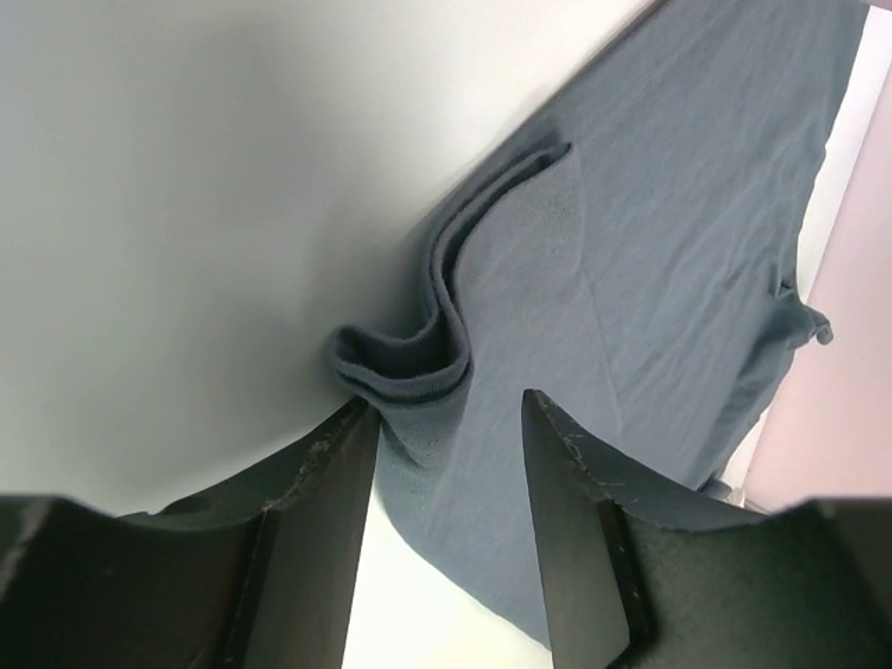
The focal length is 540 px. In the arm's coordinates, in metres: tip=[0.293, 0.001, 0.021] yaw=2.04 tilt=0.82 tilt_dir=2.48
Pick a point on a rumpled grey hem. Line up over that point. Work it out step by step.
Rumpled grey hem: pixel (404, 365)
Where the gripper would land: (438, 394)
Offset right in the image ≈ -0.007 m
Offset up in the image ≈ 0.010 m
Image right, in the arm's axes = (cos(yaw), sin(yaw)) = (cos(2.04), sin(2.04)) = (-0.452, 0.892)
Image up, in the arm's axes = (-sin(yaw), cos(yaw)) = (-0.892, -0.452)
Move = offset right × image right + offset up × image up = -0.007 × (-0.452, 0.892) + 0.010 × (-0.892, -0.452) = (-0.006, -0.011) m
New position = tip + move = (0.293, 0.001) + (-0.006, -0.011) = (0.287, -0.010) m
Length of the move = √((-0.006)² + (-0.011)²) = 0.013 m
Lined up to begin with (within 0.02 m)? 0.013 < 0.02, so yes
